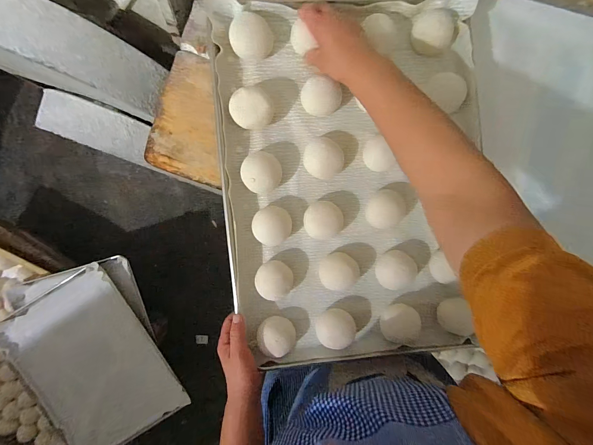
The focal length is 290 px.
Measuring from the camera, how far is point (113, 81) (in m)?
0.556

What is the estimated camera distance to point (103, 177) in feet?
4.241

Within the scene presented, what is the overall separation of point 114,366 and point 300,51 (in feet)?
3.773

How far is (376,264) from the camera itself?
479 mm

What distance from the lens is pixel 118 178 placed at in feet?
4.156

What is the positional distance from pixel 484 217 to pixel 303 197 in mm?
264

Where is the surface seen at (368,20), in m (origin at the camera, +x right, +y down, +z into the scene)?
(0.110, -0.310, 0.441)

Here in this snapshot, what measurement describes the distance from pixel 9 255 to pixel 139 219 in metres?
0.437

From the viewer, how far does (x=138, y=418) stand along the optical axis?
0.996 m

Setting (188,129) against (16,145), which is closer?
(188,129)

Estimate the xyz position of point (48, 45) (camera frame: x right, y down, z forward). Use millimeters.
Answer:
(-427, -303, 493)

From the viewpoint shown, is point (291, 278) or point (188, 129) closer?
point (291, 278)

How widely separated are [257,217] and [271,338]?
0.610ft

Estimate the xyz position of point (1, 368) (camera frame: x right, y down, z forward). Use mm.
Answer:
(-1043, 515, 1012)

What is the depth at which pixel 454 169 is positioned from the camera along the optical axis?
12.34 inches

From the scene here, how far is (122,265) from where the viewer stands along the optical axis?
95.7cm

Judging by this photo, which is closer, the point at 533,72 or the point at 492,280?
the point at 492,280

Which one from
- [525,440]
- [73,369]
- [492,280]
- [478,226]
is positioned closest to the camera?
[525,440]

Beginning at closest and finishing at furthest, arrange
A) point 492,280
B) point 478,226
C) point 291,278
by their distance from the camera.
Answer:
point 492,280, point 478,226, point 291,278

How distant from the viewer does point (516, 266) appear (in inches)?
8.99

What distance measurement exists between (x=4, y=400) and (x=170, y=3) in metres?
1.387

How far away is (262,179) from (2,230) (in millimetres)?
1188

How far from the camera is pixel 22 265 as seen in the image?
1010 millimetres
